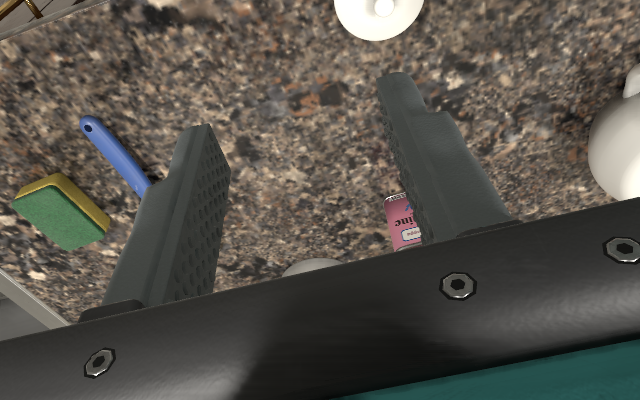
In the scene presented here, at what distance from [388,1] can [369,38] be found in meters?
0.054

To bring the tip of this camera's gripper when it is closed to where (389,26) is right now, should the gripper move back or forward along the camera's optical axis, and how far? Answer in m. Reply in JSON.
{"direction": "forward", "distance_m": 0.294}

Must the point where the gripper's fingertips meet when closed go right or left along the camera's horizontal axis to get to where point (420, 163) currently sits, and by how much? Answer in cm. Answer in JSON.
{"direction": "right", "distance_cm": 2.9}

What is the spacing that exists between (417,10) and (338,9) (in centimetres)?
7.6

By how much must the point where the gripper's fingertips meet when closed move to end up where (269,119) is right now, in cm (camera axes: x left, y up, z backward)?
(5.1, 6.8, -37.6)

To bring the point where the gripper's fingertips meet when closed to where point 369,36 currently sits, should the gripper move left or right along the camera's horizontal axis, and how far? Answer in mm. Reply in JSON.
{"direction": "right", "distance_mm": 55}

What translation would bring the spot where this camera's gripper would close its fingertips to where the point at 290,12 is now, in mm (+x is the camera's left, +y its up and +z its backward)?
(22, 158, -297)

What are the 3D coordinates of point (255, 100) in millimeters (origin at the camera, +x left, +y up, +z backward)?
(71, 109, -509)

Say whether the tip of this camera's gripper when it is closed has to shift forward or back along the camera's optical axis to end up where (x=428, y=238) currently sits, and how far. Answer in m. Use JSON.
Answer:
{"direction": "back", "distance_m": 0.055}

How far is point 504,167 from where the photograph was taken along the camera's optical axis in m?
0.594

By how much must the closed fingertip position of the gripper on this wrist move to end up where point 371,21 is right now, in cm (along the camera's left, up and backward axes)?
(-5.5, 14.5, -28.7)

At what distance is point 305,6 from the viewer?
17.51 inches

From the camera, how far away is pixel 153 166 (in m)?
0.561

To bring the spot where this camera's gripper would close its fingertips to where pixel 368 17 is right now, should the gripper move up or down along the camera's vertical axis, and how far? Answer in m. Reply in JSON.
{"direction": "up", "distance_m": 0.148}

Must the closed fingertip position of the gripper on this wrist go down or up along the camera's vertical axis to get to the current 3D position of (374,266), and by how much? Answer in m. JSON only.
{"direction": "down", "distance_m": 0.033}

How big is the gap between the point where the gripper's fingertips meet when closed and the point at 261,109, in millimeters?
379

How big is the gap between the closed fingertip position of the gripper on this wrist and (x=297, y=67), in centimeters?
35.5

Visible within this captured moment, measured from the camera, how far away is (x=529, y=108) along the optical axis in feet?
1.759

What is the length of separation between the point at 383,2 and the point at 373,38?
53mm

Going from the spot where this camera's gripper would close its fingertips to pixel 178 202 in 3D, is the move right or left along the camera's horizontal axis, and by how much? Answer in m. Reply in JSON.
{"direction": "left", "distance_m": 0.029}
